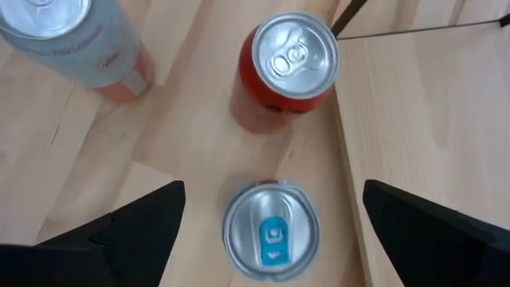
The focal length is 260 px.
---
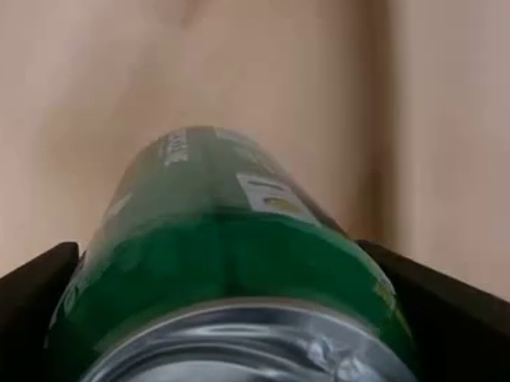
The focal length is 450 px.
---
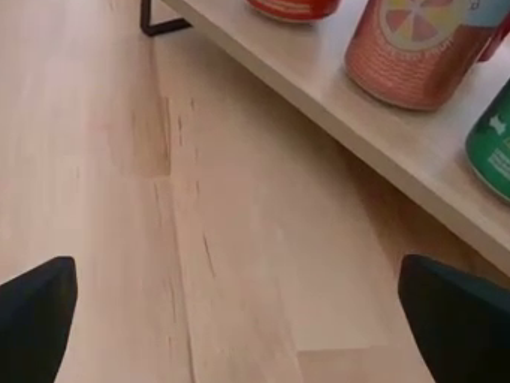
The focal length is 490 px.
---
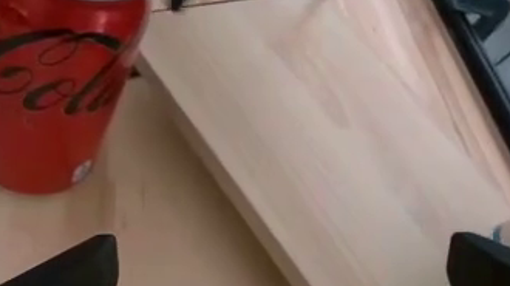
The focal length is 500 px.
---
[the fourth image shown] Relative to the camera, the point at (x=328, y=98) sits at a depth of 0.331 m.
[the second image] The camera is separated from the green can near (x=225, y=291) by 0.061 m.
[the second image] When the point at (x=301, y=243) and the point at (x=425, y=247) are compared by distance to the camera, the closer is the point at (x=301, y=243).
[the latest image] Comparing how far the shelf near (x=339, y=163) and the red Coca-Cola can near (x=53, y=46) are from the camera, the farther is the shelf.
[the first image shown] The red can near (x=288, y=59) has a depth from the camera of 0.150 m.
